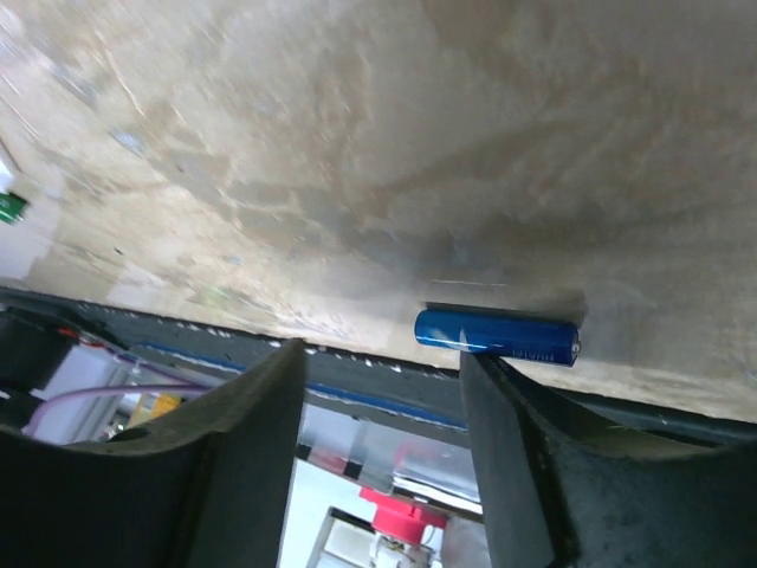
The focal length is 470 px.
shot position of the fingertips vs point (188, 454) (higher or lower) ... Higher
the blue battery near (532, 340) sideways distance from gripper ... Right 1.5 inches
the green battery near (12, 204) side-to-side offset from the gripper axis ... Left 5.5 inches
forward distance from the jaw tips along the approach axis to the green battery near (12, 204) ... 2.1 inches
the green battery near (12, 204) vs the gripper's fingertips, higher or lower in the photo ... Higher
